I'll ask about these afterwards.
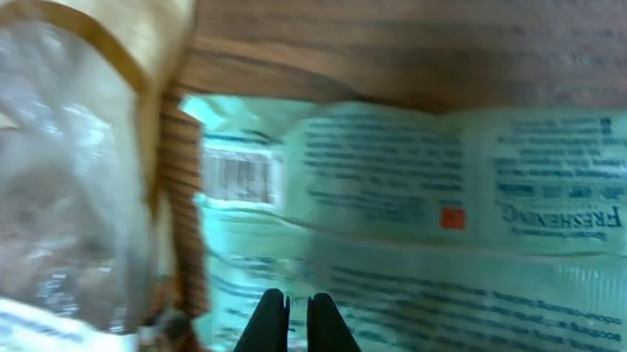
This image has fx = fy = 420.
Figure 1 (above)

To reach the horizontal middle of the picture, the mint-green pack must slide left.
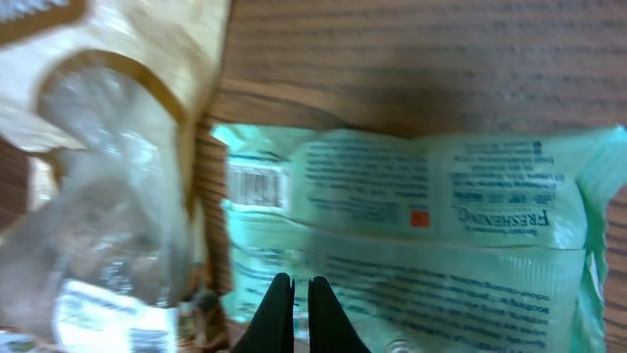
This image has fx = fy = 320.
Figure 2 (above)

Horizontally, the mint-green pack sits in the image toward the right.
